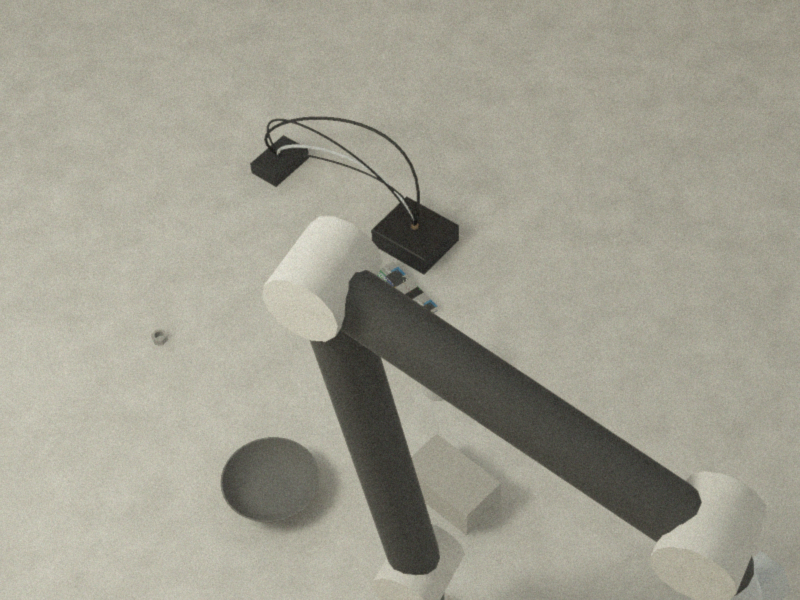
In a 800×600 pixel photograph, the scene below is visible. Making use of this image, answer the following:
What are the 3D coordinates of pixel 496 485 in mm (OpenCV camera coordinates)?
(153, 295, 2202)

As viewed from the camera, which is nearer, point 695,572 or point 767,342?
point 695,572

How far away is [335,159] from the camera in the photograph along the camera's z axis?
275.6cm

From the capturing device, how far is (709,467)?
7.500 feet

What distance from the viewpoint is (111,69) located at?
2.941 m

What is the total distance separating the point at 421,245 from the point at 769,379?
0.662 m

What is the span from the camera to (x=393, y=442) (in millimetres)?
1716

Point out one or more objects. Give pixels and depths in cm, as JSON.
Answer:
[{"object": "box", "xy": [455, 484], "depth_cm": 220.5}]

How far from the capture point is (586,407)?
7.766 feet

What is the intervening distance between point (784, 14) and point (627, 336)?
97.0cm

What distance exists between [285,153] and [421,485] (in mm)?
767

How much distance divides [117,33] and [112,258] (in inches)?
25.63

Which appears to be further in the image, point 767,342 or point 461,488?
point 767,342

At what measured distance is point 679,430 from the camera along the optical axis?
233.3cm

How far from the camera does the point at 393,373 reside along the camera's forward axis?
7.947ft

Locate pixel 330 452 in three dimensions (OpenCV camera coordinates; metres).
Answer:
(-0.116, 0.256, 2.323)

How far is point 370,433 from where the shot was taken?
1.684m

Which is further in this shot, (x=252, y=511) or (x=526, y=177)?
(x=526, y=177)
